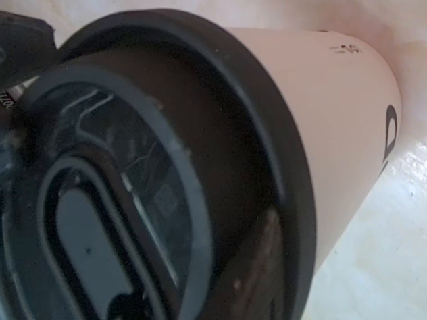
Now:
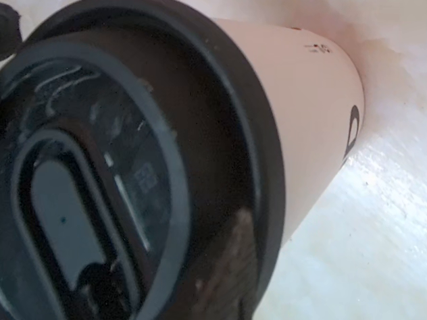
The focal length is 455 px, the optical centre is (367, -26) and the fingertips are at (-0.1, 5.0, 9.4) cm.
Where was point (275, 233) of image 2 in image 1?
[307, 249]
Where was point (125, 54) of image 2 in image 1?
[135, 73]
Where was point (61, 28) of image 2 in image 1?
[79, 50]
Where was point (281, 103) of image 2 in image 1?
[304, 113]
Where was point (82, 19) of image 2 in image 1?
[98, 39]
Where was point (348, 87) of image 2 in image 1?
[384, 90]
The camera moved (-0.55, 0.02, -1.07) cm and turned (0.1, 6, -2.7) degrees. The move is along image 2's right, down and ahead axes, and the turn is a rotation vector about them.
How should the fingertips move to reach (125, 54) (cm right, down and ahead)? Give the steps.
Match in image 1: (135, 73)
Lens distortion: small
Without the rotation = (135, 73) rotated by (-0.1, -6, 2.7) degrees = (66, 67)
Shift in x = 66 - 125 = -59 px
Pixels from centre = 66 - 367 = -301 px
Depth = (focal length * move right - pixels from centre * move ahead) / shift = (455 * (-0.55) - (-301) * (-1.07)) / (-59) = (-250.25 - 322.07) / (-59) = -572.32 / (-59) = 9.7 cm
Right of the camera = (x - centre x) * depth / focal length = (125 - 367) * 9.7 / 455 = -5.2 cm
Down from the camera = (y - centre y) * depth / focal length = (54 - (-26)) * 9.7 / 455 = 1.7 cm
From the fingertips = (right, down, depth) - fingertips = (-5.2, 1.7, 9.7) - (-0.1, 5.0, 9.4) = (-5.1, -3.3, 0.3) cm
If I closed now, would that point be between the fingertips? no
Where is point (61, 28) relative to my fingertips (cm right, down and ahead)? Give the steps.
Match in image 1: (79, 50)
Lens distortion: small
Without the rotation = (79, 50) rotated by (-0.1, -6, 2.7) degrees = (3, 41)
Shift in x = 3 - 61 = -58 px
Pixels from centre = 3 - 367 = -364 px
Depth = (focal length * move right - pixels from centre * move ahead) / shift = (455 * (-0.55) - (-364) * (-1.07)) / (-58) = (-250.25 - 389.48) / (-58) = -639.73 / (-58) = 11.0 cm
Right of the camera = (x - centre x) * depth / focal length = (61 - 367) * 11.0 / 455 = -7.4 cm
Down from the camera = (y - centre y) * depth / focal length = (28 - (-26)) * 11.0 / 455 = 1.3 cm
From the fingertips = (right, down, depth) - fingertips = (-7.4, 1.3, 11.0) - (-0.1, 5.0, 9.4) = (-7.3, -3.7, 1.6) cm
If I closed now, would that point be between the fingertips? no
